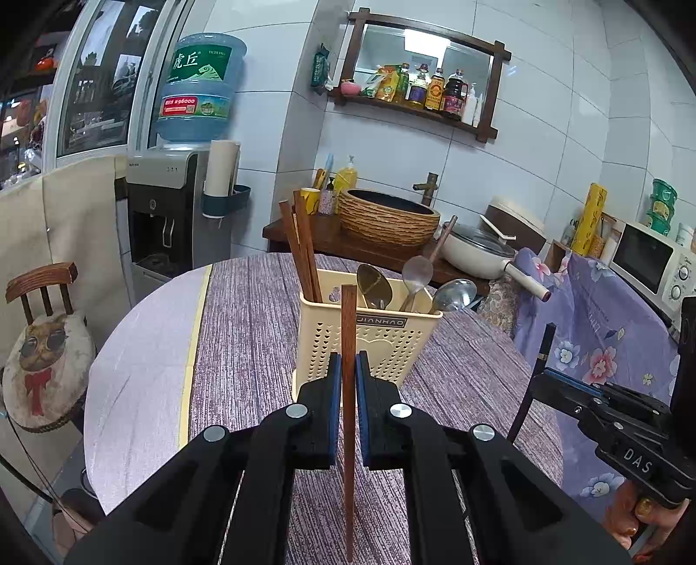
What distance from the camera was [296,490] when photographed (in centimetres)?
20.8

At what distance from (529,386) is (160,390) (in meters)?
0.379

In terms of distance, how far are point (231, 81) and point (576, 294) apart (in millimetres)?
1529

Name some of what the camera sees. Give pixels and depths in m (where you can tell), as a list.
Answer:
- purple tablecloth (248,348): 0.368 m
- brown wooden chopstick (348,330): 0.114 m
- cream utensil basket (370,343)

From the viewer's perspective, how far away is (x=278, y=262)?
0.629 m

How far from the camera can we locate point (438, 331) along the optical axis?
0.516m

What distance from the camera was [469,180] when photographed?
3.518ft

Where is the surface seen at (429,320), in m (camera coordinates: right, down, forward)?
(0.080, 0.028, 0.257)

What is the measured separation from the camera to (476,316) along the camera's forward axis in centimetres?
60.5

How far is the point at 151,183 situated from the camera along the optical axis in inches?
23.61

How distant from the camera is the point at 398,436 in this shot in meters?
0.070

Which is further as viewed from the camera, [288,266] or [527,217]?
[527,217]

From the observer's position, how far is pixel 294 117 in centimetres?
78.9

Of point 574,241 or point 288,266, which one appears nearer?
point 288,266

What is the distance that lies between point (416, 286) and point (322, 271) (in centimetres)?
10.8

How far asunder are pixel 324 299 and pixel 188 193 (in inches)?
24.06

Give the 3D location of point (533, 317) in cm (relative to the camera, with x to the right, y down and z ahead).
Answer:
(60.7, 8.5, 72.1)

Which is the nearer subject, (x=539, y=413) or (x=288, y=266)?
(x=539, y=413)
